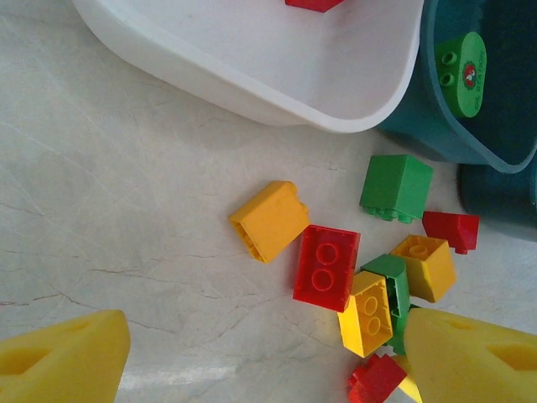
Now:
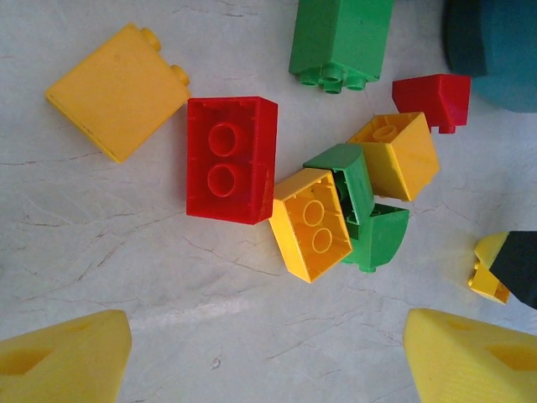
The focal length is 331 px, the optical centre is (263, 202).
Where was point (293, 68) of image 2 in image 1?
[363, 203]
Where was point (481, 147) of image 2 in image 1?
[483, 260]
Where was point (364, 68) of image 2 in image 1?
[412, 212]
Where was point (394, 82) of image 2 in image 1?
[424, 212]
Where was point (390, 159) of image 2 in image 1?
[424, 272]
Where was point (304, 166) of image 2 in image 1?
[362, 269]
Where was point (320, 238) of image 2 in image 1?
[373, 324]
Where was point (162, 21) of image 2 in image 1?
[294, 173]
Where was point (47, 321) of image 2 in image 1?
[196, 364]
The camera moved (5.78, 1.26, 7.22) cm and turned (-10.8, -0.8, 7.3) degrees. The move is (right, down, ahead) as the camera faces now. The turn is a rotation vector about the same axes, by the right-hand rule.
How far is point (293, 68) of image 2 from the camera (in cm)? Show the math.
Match in image 1: (363, 203)
Lens distortion: small
Without the rotation = (363, 203) rotated by (10.8, 0.8, -7.3) degrees = (365, 126)
Shift in x = 365 − 293 = 72 px
Pixels from centre = 365 − 263 = 102 px
Depth = (focal length × move right − pixels from centre × move ahead) / shift = (331 × 5.78 − 102 × 7.22) / 72 = (1913.18 − 736.44) / 72 = 1176.74 / 72 = 16.3 cm
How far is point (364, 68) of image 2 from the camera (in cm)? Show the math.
Match in image 1: (412, 212)
Lens distortion: small
Without the rotation = (412, 212) rotated by (10.8, 0.8, -7.3) degrees = (416, 129)
Shift in y = 129 − 68 = 61 px
Pixels from centre = 129 − 202 = -73 px
Depth = (focal length × move down − pixels from centre × move ahead) / shift = (331 × 1.26 − (-73) × 7.22) / 61 = (417.06 − (-527.06)) / 61 = 944.12 / 61 = 15.5 cm
